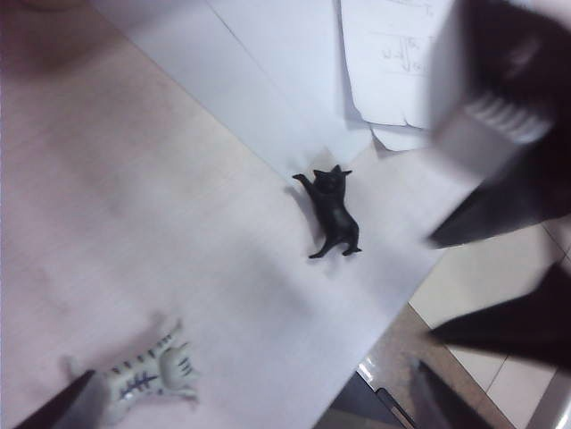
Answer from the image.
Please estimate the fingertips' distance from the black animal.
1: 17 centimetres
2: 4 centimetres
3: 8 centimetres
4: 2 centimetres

1: 17 centimetres

